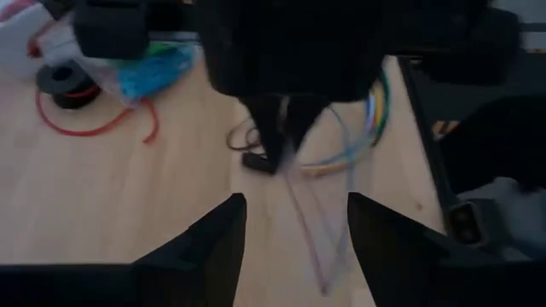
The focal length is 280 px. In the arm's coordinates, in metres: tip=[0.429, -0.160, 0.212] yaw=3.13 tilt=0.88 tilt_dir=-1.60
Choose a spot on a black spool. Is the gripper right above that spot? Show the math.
Black spool: at (63, 80)
Where the gripper would land: (281, 274)
Error right in the picture ≈ -0.284 m
Error up in the picture ≈ 0.228 m
Picture right, in the arm's axes = (cos(yaw), sin(yaw)) = (cos(3.13), sin(3.13)) = (-1.000, 0.012)
Picture up, in the arm's axes = (-sin(yaw), cos(yaw)) = (-0.012, -1.000)
Move = error right · picture right + error up · picture up = -0.284 · (-1.000, 0.012) + 0.228 · (-0.012, -1.000) = (0.281, -0.231) m
Goal = tip + move = (0.429, -0.160) + (0.281, -0.231) = (0.710, -0.391) m
Length of the move = √(0.281² + (-0.231)²) = 0.364 m
Lined up (within 0.02 m)? 0.364 ≥ 0.02, so no
